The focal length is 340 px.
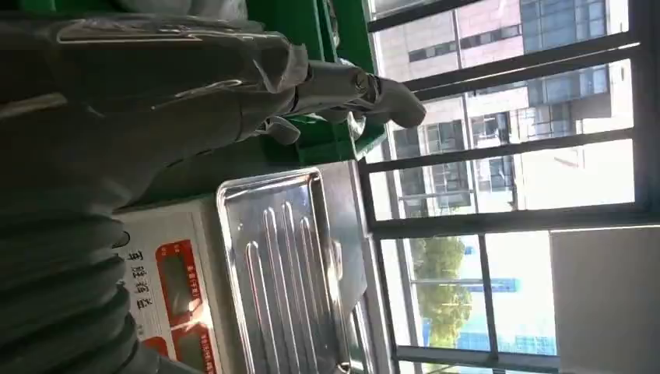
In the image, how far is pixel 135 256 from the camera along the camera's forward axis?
248mm

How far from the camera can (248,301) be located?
333mm

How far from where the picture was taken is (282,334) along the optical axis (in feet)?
1.256

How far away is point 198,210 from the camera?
0.286m

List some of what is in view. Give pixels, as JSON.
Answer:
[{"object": "scale tray", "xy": [289, 258]}]

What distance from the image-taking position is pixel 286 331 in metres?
0.388
